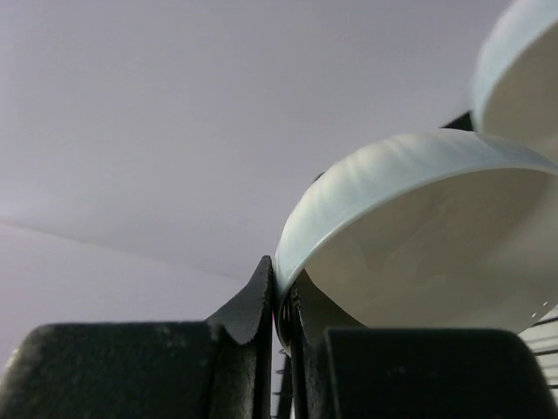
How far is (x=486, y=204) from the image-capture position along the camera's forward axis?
0.469 ft

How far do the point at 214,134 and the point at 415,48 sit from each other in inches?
11.37

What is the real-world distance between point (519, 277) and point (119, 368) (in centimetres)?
16.9

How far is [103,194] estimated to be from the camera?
0.699 m

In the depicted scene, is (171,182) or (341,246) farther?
(171,182)

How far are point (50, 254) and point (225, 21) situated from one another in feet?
2.785

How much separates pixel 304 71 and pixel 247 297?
347 millimetres

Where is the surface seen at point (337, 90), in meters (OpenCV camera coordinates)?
(0.061, -0.146, 0.402)

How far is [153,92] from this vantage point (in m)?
0.452

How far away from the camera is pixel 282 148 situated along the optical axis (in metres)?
0.505

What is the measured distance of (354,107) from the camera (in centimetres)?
41.9

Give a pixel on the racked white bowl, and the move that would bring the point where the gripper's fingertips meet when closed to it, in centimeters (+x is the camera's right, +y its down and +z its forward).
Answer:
[410, 236], offset (5.9, -0.8, 1.0)

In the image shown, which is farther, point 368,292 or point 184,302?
point 184,302

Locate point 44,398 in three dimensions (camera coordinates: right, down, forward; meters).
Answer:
(-0.021, 0.016, 0.030)

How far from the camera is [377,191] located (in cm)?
9.6

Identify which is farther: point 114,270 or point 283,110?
point 114,270

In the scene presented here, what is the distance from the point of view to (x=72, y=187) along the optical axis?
688 mm

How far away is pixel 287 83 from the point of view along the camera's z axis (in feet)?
1.330
